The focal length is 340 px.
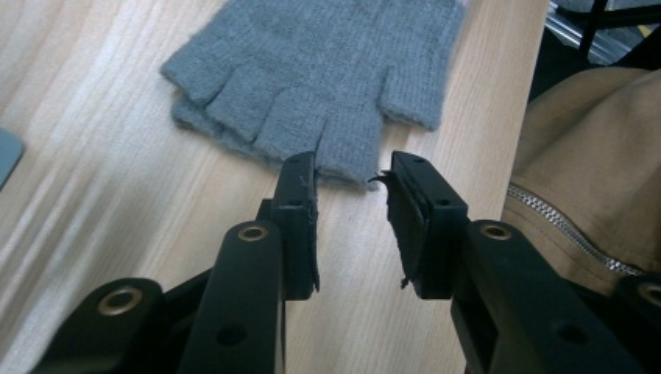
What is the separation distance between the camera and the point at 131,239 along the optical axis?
0.433ft

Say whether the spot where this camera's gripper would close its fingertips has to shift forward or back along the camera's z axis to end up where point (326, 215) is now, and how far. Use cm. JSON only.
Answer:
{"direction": "forward", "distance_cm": 3.9}

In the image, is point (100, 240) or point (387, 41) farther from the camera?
point (387, 41)

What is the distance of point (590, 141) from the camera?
0.638 ft

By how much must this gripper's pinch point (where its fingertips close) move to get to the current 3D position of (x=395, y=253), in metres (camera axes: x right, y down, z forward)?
(0.019, 0.028, 0.042)

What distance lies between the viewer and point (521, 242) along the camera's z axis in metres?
0.07

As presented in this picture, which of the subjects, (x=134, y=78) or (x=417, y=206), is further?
(x=134, y=78)

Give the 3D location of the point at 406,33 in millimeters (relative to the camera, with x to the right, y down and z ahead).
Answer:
(39, -79, 173)

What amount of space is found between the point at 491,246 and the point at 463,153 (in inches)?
4.40

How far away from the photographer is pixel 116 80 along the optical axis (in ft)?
0.47

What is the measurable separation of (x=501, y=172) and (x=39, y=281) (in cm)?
20.5

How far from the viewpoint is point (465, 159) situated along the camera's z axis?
0.17 meters

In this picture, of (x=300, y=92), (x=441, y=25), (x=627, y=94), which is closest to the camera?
(x=300, y=92)

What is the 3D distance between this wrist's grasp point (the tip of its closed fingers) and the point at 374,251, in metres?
0.05

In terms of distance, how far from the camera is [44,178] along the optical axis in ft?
0.42

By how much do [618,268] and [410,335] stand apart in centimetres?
12.9

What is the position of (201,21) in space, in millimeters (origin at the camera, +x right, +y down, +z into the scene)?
(-59, -77, 155)

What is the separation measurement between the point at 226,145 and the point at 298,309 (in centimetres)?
7.5

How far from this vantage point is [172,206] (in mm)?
137

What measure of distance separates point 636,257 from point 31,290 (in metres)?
0.28

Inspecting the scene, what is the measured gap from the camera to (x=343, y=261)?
14.8 cm

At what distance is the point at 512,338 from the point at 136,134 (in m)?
0.15

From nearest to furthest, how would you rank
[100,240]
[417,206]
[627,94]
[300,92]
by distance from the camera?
[417,206] → [100,240] → [300,92] → [627,94]

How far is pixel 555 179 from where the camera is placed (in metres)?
0.19

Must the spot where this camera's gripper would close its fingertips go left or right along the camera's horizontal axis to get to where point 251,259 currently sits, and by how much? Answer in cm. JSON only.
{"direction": "left", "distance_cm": 2.5}

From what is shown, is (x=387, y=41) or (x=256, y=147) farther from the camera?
(x=387, y=41)

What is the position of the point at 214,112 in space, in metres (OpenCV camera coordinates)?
(-0.049, -0.031, 0.143)
